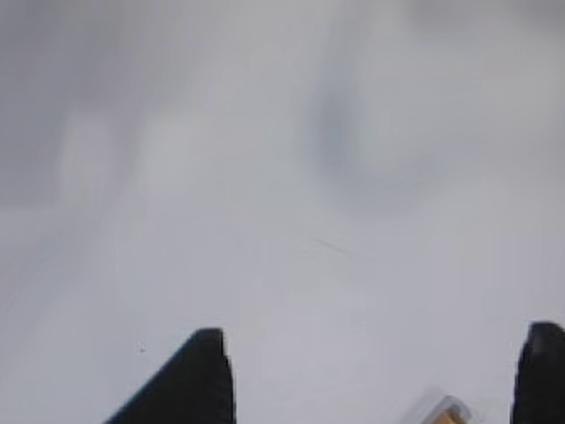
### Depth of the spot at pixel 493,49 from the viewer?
0.282 m.

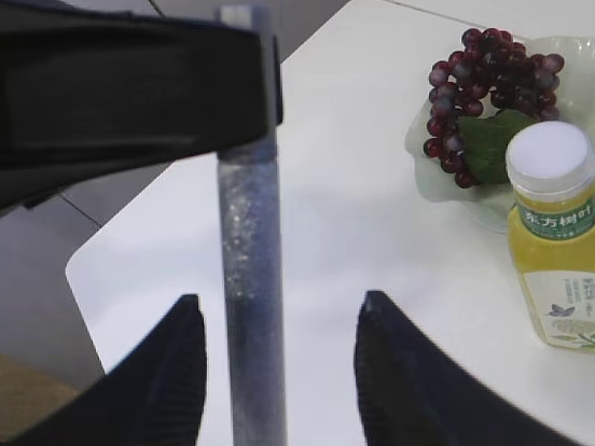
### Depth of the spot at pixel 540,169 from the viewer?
0.272 m.

